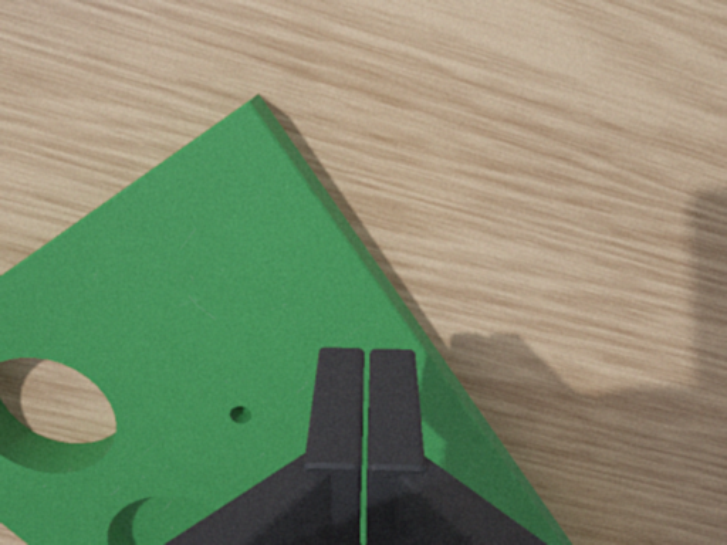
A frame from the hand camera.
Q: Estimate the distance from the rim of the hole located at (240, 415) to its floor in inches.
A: 0.2 inches
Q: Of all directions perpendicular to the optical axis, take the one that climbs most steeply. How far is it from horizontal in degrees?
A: 24°
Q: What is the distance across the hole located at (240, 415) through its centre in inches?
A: 0.2 inches
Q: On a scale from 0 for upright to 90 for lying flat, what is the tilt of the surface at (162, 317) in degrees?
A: 90°
